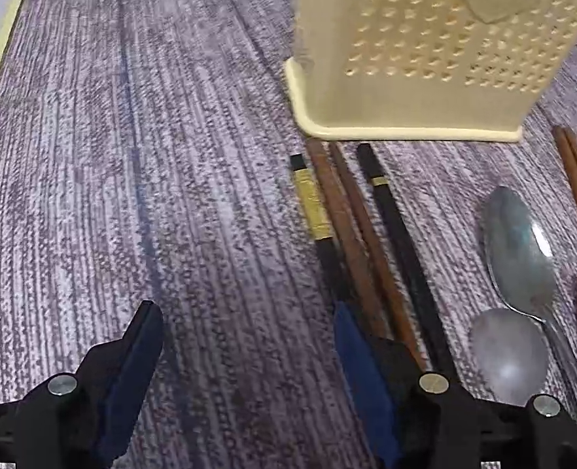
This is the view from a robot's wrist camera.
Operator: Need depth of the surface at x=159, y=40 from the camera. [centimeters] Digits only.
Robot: 20.8
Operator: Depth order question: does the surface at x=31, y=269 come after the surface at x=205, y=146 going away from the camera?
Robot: Nope
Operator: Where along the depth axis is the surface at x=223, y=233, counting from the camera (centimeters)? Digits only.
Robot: 14.9
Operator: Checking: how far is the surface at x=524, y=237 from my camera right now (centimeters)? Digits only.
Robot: 14.3
